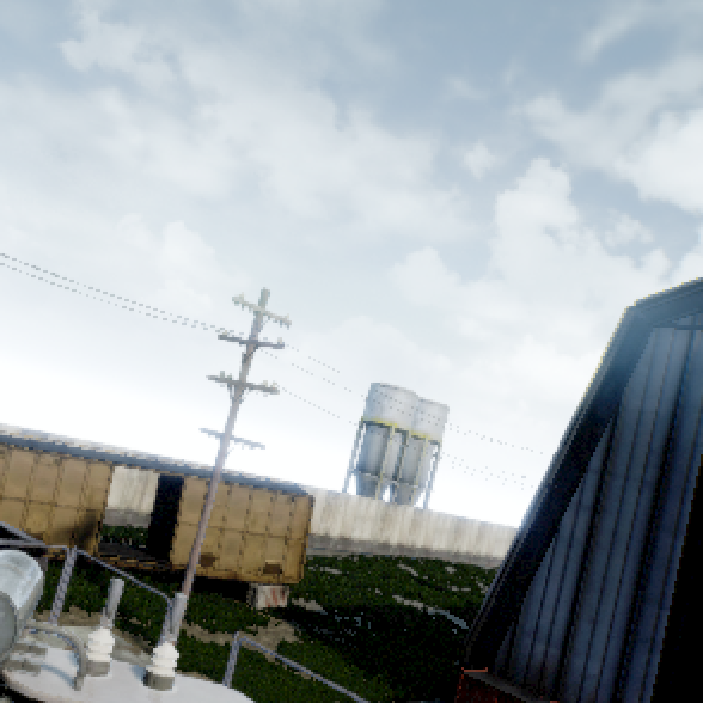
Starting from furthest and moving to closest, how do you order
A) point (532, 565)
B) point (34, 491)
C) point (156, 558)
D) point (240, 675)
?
point (156, 558)
point (34, 491)
point (532, 565)
point (240, 675)

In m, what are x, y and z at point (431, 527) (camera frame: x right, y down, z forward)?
(5.62, 13.45, 59.03)

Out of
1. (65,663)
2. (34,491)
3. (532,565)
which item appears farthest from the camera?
(34,491)

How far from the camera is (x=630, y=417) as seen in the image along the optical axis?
19928mm

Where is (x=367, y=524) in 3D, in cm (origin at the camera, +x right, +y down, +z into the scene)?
(69, 1179, 5191)

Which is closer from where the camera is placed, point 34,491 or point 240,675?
point 240,675

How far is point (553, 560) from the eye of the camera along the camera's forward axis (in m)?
20.0

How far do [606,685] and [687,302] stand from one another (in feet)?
30.6

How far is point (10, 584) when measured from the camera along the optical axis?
7302 millimetres

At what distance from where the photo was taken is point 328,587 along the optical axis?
1321 inches

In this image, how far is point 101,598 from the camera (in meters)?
21.7

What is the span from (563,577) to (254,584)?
39.4ft

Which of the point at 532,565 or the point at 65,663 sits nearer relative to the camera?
the point at 65,663

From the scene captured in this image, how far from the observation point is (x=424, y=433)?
69.1 meters

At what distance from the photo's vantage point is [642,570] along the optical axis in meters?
18.9

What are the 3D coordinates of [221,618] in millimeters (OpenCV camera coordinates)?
(-4290, 8565, 23998)

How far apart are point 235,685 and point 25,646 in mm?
11250

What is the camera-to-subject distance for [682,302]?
65.5 feet

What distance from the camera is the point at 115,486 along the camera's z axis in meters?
34.6

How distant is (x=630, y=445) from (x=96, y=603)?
1485cm

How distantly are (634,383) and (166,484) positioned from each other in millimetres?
17429

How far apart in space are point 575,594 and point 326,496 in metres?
29.4
